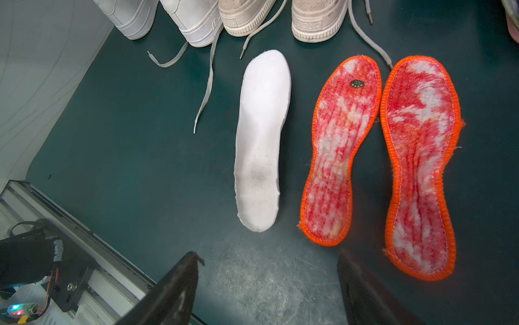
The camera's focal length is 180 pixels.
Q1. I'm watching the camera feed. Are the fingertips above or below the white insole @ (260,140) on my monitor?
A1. Below.

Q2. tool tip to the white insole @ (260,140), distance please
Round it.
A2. 18 cm.

